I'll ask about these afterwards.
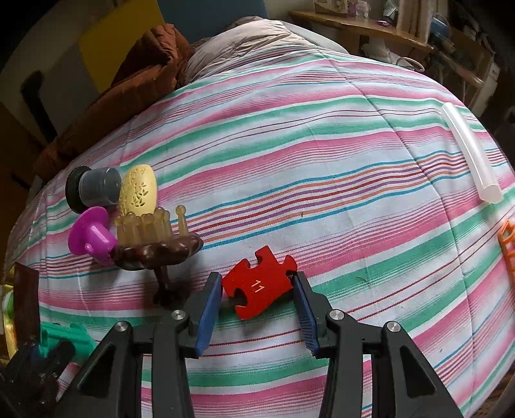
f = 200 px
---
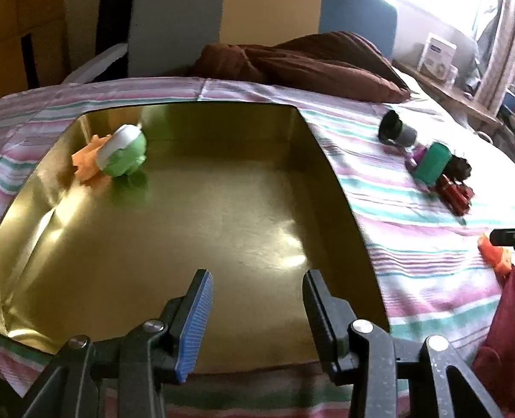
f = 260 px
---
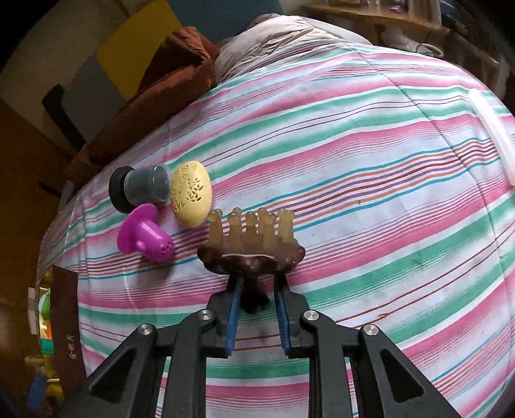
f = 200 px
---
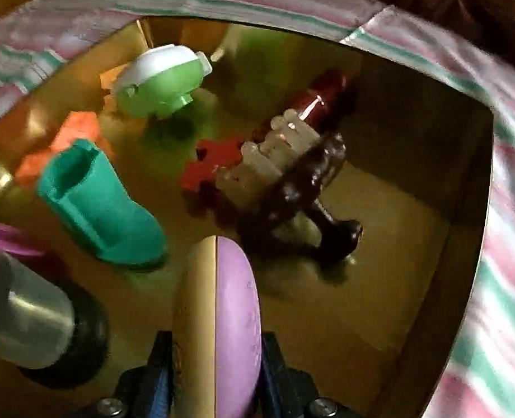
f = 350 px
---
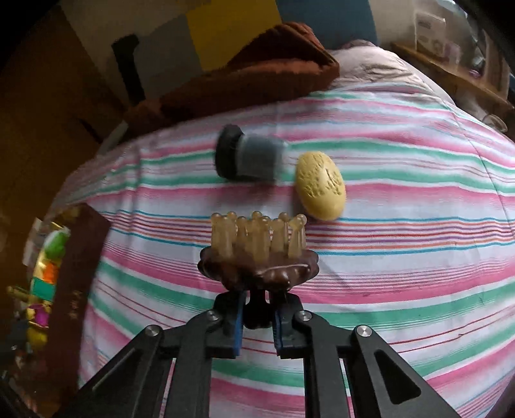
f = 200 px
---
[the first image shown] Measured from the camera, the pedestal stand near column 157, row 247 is 4.0 inches away.
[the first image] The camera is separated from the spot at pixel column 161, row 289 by 5.1 inches.
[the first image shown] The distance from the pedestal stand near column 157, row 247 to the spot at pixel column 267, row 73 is 11.5 inches.
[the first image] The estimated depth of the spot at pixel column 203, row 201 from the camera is 6.7 inches.
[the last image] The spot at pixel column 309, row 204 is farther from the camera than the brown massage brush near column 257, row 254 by 2.7 inches.
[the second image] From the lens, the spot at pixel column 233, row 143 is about 12.4 inches away.
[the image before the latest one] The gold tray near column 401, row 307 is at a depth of 5.9 inches.
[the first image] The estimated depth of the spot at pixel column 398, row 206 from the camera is 5.4 inches.
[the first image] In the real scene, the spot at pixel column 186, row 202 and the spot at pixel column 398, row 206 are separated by 7.4 inches, point to point.
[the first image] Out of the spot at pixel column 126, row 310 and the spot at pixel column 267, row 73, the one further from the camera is the spot at pixel column 267, row 73.
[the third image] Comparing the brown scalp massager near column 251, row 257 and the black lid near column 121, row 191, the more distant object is the black lid.
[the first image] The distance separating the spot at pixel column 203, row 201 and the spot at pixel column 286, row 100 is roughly 6.2 inches.
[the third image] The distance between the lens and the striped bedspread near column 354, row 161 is 6.2 inches.
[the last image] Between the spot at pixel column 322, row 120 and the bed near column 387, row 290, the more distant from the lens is the spot at pixel column 322, row 120.
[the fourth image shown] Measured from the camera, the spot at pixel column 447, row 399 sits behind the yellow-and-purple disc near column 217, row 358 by 1.8 inches.
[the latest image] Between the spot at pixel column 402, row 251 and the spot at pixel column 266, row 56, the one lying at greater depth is the spot at pixel column 266, row 56.
